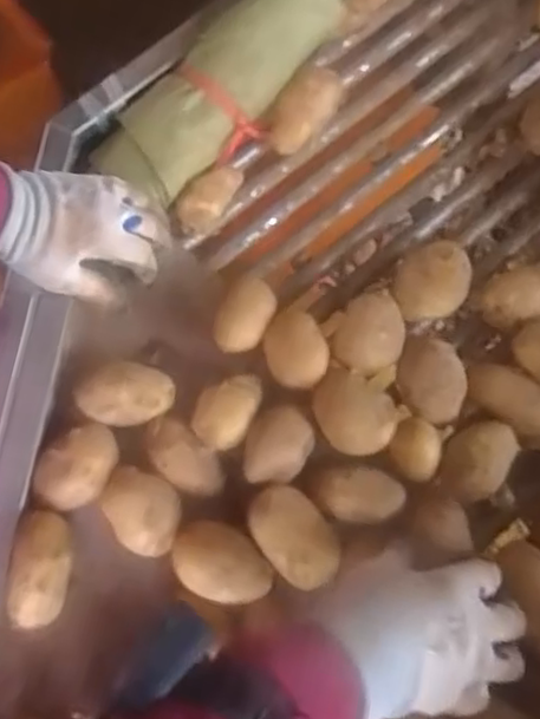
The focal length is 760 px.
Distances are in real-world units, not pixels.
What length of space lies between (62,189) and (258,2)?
23.0 cm

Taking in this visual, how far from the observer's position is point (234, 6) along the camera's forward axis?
637 millimetres

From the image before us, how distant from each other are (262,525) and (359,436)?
0.098 m

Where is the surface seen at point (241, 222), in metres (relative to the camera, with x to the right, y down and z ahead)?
(-0.026, -0.123, 0.674)

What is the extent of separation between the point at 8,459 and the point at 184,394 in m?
0.152

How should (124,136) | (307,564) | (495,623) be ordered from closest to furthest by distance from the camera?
1. (495,623)
2. (307,564)
3. (124,136)

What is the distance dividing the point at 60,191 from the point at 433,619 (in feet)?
1.303

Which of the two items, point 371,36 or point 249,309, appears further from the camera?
point 371,36

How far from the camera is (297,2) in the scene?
0.628 metres

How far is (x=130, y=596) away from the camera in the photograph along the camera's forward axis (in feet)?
2.029

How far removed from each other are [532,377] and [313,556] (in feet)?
0.728

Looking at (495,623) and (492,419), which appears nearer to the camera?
(495,623)

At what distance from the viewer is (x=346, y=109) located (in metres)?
0.704

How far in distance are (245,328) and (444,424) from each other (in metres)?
0.177

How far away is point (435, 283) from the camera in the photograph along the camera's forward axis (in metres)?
0.623

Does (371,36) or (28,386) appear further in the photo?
(371,36)

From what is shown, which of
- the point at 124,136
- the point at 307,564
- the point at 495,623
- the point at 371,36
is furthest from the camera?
the point at 371,36

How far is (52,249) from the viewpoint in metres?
0.570

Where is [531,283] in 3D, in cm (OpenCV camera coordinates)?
(20.6, -6.1, 62.3)

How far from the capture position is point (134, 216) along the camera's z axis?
1.945 ft

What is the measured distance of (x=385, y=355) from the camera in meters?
0.612

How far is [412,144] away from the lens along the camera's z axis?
0.693m

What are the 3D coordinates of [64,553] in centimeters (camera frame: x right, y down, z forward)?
(-15.2, 14.2, 55.7)
